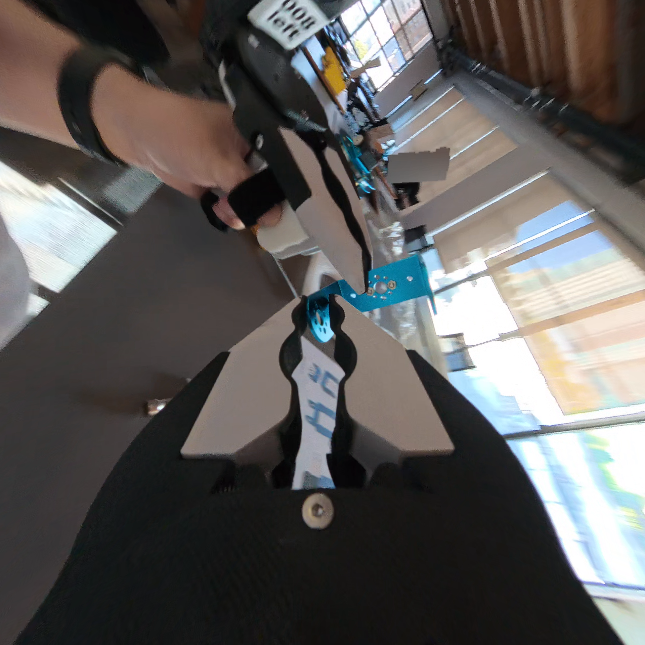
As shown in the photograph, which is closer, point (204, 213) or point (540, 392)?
point (204, 213)

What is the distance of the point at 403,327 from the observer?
57.7 centimetres

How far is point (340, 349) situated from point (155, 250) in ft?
0.556

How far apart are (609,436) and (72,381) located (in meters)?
3.859

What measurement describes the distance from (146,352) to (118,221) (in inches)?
64.29

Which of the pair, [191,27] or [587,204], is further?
[587,204]

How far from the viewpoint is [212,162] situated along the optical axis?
0.164 meters

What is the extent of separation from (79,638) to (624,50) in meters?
4.433

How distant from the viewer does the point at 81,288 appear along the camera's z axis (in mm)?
152

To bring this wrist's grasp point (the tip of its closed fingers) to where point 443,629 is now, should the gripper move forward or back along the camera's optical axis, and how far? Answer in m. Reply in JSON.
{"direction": "back", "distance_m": 0.115}

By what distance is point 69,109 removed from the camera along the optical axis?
17.2 centimetres

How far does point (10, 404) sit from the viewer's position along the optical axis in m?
0.116

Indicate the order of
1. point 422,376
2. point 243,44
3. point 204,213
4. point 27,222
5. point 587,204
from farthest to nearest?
point 587,204 → point 27,222 → point 204,213 → point 243,44 → point 422,376

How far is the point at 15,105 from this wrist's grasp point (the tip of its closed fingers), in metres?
0.231

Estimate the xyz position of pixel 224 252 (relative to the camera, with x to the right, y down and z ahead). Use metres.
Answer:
(-0.091, -0.065, 0.250)

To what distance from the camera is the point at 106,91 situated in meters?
0.169

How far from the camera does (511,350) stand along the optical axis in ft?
11.409

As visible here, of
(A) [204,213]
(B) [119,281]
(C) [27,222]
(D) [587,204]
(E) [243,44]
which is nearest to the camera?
(E) [243,44]

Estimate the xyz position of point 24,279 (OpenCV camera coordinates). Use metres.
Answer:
(-0.168, -0.024, 0.152)

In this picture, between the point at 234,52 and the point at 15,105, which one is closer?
the point at 234,52

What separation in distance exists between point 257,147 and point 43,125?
16.2cm

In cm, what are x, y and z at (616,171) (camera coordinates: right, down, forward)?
(360.8, -185.9, 332.4)

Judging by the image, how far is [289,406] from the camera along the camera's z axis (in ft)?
0.246

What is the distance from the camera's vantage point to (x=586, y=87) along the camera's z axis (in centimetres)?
338.0

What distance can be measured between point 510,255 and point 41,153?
200.73 inches

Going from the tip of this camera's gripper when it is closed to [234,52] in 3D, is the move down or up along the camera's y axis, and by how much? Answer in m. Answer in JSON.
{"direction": "up", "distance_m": 0.132}

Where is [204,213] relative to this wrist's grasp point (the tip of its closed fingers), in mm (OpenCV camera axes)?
(-107, -87, 96)
